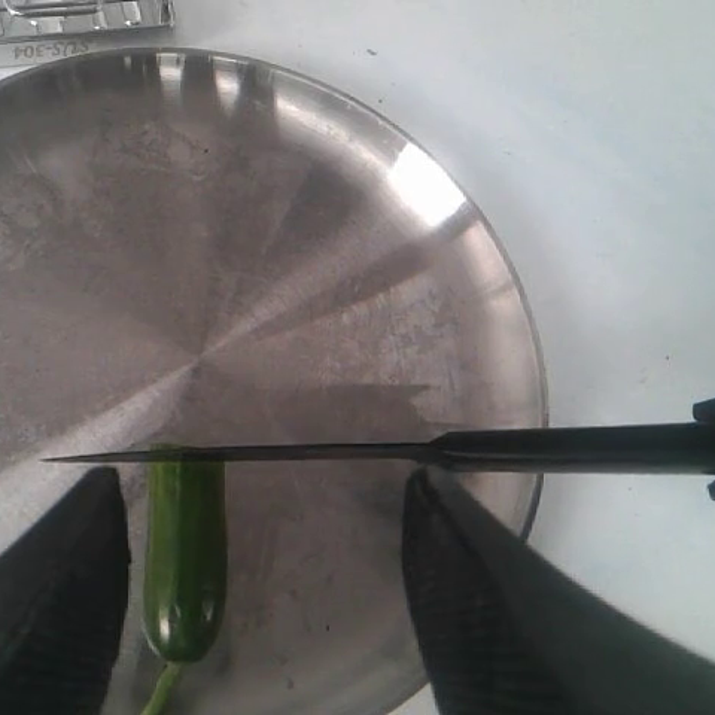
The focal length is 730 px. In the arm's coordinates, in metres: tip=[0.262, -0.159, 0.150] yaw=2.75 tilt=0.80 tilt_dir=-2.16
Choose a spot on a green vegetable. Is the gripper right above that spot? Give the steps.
Green vegetable: pixel (185, 568)
Going straight down, the gripper lands at: (185, 582)
Offset right in the image ≈ 0.000 m
Offset up in the image ≈ 0.003 m
Image right, in the arm's axes = (cos(yaw), sin(yaw)) = (cos(2.75), sin(2.75)) = (-0.924, 0.382)
Image up, in the arm's axes = (-sin(yaw), cos(yaw)) = (-0.382, -0.924)
Move = offset right × image right + offset up × image up = 0.000 × (-0.924, 0.382) + 0.003 × (-0.382, -0.924) = (-0.001, -0.003) m
New position = tip + move = (0.262, -0.159) + (-0.001, -0.003) = (0.261, -0.162) m
Length of the move = √((-0.001)² + (-0.003)²) = 0.003 m
Lined up (within 0.02 m)? 0.003 < 0.02, so yes
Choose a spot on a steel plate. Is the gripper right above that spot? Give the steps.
Steel plate: pixel (154, 224)
Going straight down, the gripper lands at: (185, 582)
Offset right in the image ≈ -0.016 m
Offset up in the image ≈ 0.136 m
Image right, in the arm's axes = (cos(yaw), sin(yaw)) = (cos(2.75), sin(2.75)) = (-0.924, 0.382)
Image up, in the arm's axes = (-sin(yaw), cos(yaw)) = (-0.382, -0.924)
Move = offset right × image right + offset up × image up = -0.016 × (-0.924, 0.382) + 0.136 × (-0.382, -0.924) = (-0.037, -0.132) m
New position = tip + move = (0.262, -0.159) + (-0.037, -0.132) = (0.225, -0.291) m
Length of the move = √((-0.037)² + (-0.132)²) = 0.137 m
Lined up (within 0.02 m)? 0.137 ≥ 0.02, so no
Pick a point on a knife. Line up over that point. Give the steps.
Knife: pixel (377, 450)
Going straight down, the gripper lands at: (185, 582)
Offset right in the image ≈ 0.071 m
Offset up in the image ≈ 0.048 m
Image right, in the arm's axes = (cos(yaw), sin(yaw)) = (cos(2.75), sin(2.75)) = (-0.924, 0.382)
Image up, in the arm's axes = (-sin(yaw), cos(yaw)) = (-0.382, -0.924)
Move = offset right × image right + offset up × image up = 0.071 × (-0.924, 0.382) + 0.048 × (-0.382, -0.924) = (-0.084, -0.017) m
New position = tip + move = (0.262, -0.159) + (-0.084, -0.017) = (0.178, -0.176) m
Length of the move = √((-0.084)² + (-0.017)²) = 0.086 m
Already lined up (within 0.02 m)? 0.086 ≥ 0.02, so no
